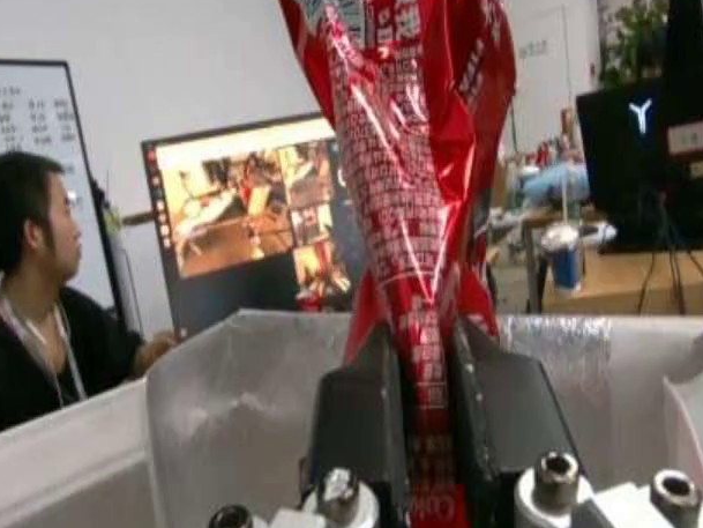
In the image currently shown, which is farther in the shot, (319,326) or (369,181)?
(319,326)

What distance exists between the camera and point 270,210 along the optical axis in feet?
4.530

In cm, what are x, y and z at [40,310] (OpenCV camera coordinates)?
(-83.2, 9.5, 153.5)

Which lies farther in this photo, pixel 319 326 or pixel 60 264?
pixel 60 264

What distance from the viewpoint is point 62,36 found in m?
2.681

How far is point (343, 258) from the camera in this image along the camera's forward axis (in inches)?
56.67

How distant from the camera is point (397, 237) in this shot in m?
0.128

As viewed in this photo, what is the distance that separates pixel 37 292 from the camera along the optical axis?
151.2cm

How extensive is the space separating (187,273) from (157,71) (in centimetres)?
205.5

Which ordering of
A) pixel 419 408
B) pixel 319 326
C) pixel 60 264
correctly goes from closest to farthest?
1. pixel 419 408
2. pixel 319 326
3. pixel 60 264

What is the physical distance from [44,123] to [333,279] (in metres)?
1.748

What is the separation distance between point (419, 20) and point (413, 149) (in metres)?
0.025

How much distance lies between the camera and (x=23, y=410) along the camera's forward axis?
146.0cm

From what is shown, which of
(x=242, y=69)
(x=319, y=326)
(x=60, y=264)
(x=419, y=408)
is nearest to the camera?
(x=419, y=408)

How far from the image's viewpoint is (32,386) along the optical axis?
4.893 feet

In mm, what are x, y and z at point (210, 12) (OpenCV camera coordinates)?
(-824, -1109, 3426)

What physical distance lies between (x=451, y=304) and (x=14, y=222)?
155.9cm

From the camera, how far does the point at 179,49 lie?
322.8cm

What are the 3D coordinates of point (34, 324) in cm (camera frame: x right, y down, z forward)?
(-84.8, 12.3, 152.7)

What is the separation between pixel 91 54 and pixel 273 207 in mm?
1870

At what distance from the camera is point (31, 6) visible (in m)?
2.574

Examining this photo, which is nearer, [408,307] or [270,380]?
[408,307]

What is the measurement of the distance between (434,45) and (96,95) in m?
2.987
